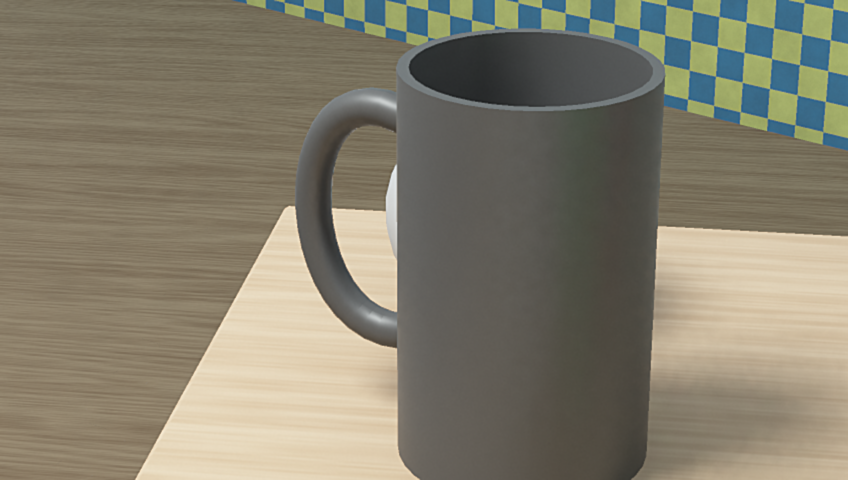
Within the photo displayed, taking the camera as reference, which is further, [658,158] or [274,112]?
[274,112]

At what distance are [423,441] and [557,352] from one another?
47mm

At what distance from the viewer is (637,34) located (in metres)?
3.523

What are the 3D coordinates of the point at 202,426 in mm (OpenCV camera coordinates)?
(-60, 51, 558)

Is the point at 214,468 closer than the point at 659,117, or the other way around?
the point at 659,117

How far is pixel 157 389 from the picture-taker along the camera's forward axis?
2.532 meters

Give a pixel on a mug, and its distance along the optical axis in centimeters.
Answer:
(509, 250), 49.1 centimeters

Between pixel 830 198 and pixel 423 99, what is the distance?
2713 millimetres

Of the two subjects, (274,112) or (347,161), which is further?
(274,112)

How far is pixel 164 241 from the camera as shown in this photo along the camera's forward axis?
2.969 metres

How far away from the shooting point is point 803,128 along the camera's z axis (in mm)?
3368

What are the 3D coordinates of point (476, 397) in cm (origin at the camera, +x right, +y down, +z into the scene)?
(1.3, 3.9, 50.9)

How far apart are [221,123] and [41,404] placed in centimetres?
103.5

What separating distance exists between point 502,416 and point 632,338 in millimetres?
38

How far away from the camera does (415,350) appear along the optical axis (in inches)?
20.41

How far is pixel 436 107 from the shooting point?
0.487 meters

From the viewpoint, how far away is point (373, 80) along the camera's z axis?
365.7 cm

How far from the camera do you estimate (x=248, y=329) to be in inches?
24.21
